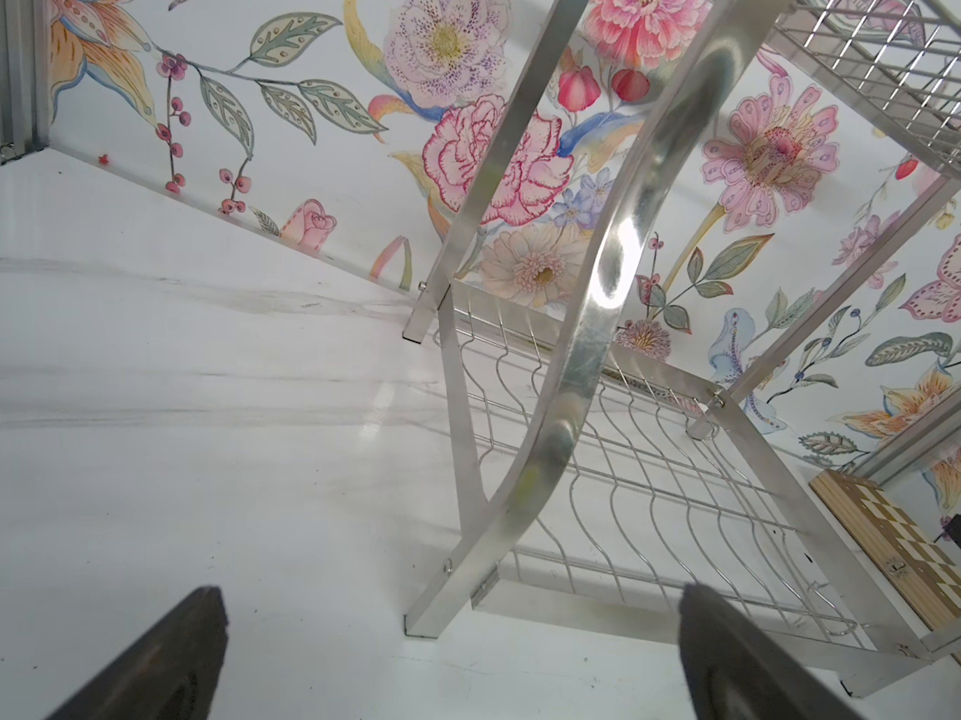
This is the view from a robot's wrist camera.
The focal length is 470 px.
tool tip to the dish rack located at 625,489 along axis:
27.8 cm
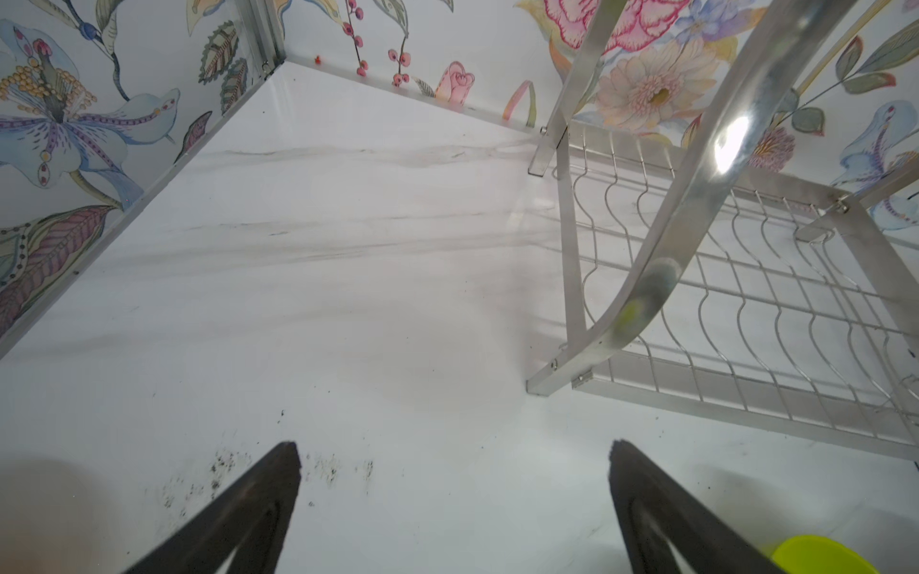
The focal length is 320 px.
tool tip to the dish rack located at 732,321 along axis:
22.7 cm
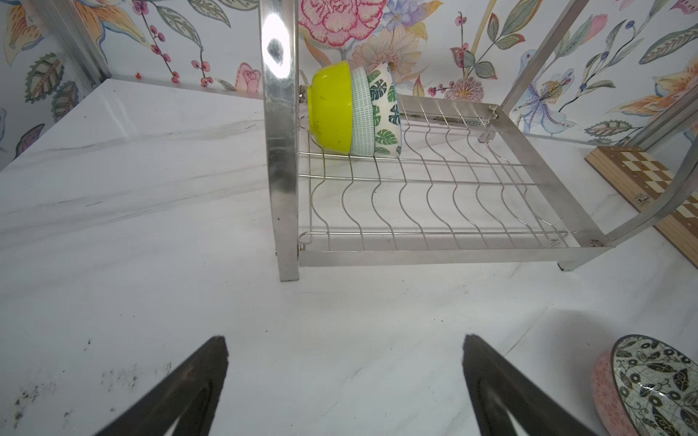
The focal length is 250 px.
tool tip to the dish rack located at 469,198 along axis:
29.8 cm
